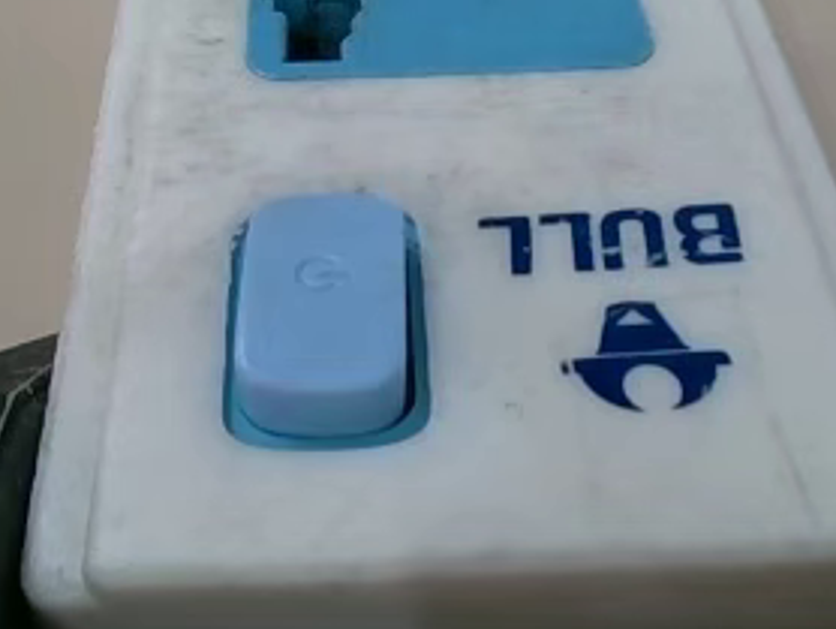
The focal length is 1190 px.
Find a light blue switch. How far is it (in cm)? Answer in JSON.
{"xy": [323, 320], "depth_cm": 7.1}
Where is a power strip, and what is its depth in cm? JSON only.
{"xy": [488, 437], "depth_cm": 6.8}
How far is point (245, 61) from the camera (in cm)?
9.3
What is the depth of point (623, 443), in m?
0.068
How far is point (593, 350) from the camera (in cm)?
7.2
